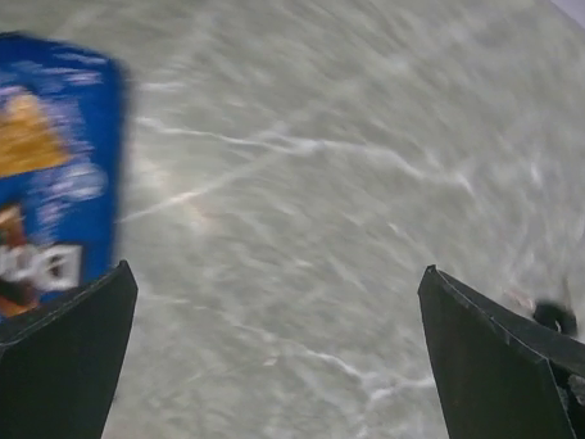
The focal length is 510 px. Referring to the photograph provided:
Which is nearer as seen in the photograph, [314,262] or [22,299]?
[22,299]

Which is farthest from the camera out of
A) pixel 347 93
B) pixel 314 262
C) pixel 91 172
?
pixel 347 93

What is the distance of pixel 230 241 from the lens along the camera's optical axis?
424 mm

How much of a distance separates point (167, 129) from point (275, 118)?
95 mm

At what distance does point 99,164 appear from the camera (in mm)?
400

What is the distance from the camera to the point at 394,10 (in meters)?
0.481

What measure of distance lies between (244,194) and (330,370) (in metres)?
0.162

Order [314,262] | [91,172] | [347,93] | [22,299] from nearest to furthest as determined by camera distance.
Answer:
[22,299] → [91,172] → [314,262] → [347,93]

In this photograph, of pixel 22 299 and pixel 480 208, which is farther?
pixel 480 208

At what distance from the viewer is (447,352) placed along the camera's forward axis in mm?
126

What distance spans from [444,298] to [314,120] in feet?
1.122

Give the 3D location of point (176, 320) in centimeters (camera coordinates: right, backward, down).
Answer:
(-9.4, -40.8, 8.1)

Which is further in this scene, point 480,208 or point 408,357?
point 480,208

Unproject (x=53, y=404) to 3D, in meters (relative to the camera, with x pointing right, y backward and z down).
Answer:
(-0.048, -0.101, 0.037)

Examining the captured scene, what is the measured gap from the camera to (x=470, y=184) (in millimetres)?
448

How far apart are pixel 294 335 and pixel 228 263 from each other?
8.0 centimetres

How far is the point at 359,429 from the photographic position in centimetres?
39.9

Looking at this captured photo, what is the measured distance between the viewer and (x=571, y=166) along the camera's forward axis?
1.502ft

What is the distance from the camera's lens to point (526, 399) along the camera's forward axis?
83mm

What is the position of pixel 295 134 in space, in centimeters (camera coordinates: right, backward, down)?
(0.3, -44.8, -7.6)

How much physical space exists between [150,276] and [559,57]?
43.0 centimetres

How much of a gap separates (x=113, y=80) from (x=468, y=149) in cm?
31.5

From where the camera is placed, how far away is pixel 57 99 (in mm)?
402
